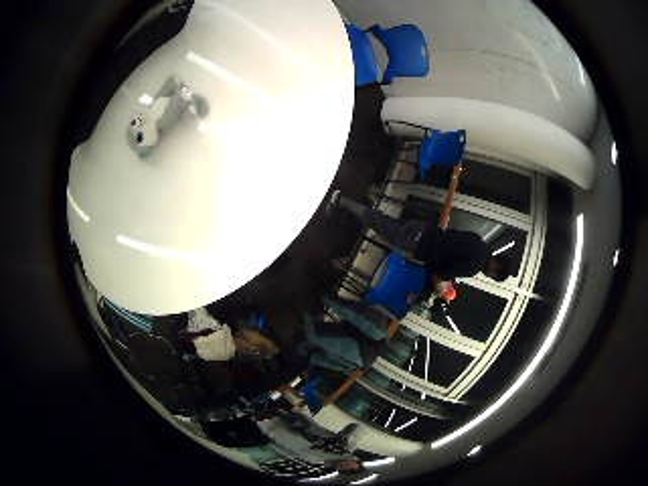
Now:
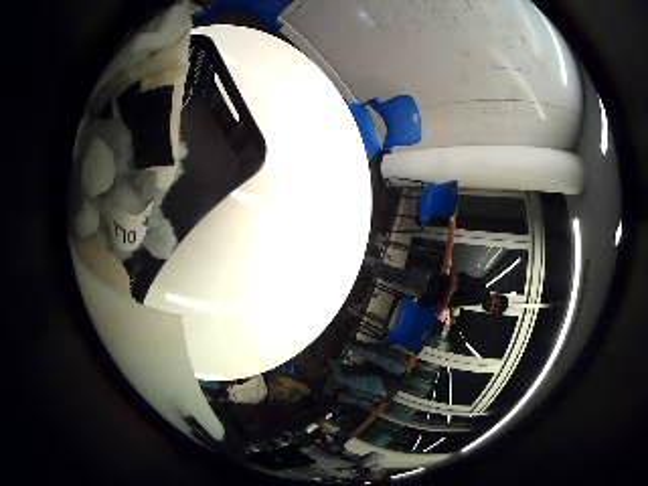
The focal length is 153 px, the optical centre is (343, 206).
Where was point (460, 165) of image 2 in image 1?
[468, 119]
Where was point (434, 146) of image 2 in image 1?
[441, 95]
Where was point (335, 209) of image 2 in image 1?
[291, 80]
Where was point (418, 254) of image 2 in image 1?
[413, 209]
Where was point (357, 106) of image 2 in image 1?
[356, 30]
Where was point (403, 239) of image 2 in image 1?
[399, 195]
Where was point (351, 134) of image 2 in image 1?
[329, 18]
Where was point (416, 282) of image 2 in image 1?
[407, 235]
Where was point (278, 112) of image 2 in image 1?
out of view
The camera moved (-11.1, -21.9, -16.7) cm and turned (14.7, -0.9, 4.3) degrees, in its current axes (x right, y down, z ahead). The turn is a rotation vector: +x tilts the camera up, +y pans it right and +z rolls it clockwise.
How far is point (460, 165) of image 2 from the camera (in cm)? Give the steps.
Match in image 1: (468, 119)
Lens distortion: too large to triangulate
Estimated depth ≈ 150.9 cm
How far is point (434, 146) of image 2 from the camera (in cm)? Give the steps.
Match in image 1: (441, 95)
Lens distortion: too large to triangulate
Estimated depth ≈ 178.6 cm
